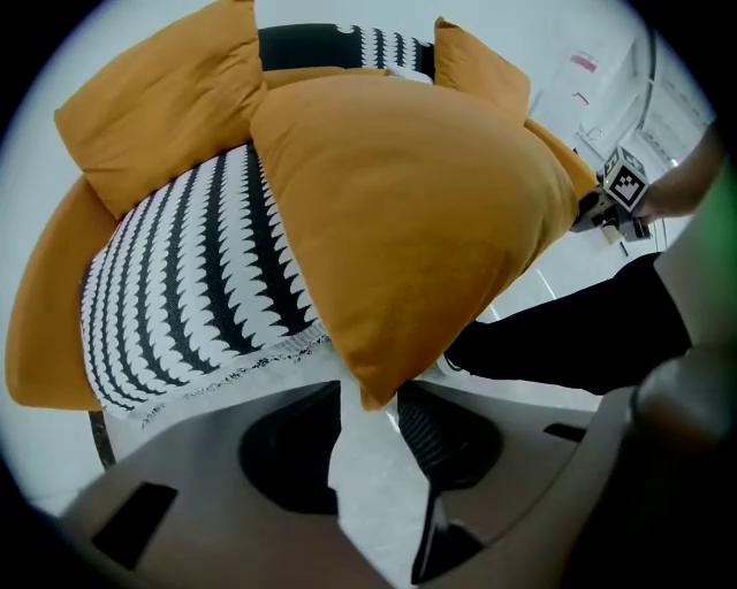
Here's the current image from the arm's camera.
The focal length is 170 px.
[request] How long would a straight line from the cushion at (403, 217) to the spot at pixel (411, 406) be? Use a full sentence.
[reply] A straight line from the cushion at (403, 217) to the spot at pixel (411, 406) would be 101 millimetres long.
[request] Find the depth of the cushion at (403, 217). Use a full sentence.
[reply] Along the camera's viewing axis, the cushion at (403, 217) is 95 millimetres out.
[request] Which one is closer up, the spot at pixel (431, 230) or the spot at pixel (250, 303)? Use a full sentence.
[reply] Out of the spot at pixel (431, 230) and the spot at pixel (250, 303), closest to the camera is the spot at pixel (431, 230).
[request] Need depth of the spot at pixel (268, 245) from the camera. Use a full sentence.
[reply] By my estimate, the spot at pixel (268, 245) is 159 millimetres from the camera.
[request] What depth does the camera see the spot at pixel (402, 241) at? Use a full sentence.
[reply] The depth of the spot at pixel (402, 241) is 94 millimetres.
